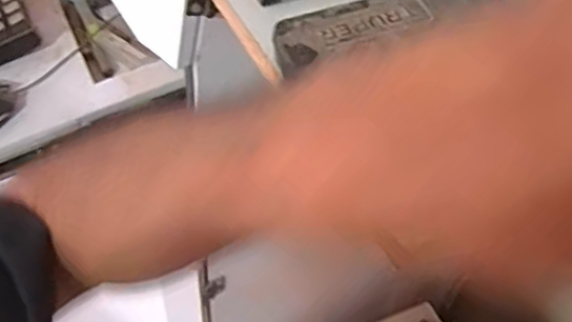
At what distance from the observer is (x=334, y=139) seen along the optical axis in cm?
16.4

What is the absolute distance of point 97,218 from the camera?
25.9cm

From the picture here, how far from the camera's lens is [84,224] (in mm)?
267

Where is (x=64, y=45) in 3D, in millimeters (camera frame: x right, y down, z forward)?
(-229, -119, 641)

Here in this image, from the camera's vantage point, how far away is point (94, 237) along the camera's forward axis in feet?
0.864

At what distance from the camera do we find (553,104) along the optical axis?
0.145 m

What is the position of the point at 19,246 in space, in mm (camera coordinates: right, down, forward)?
(-117, 38, 276)

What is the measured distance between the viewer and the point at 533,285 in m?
1.182

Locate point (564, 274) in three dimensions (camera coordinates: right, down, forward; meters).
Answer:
(0.426, 0.173, 1.145)

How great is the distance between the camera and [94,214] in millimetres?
261

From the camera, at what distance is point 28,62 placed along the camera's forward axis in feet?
2.057

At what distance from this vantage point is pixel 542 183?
0.144m
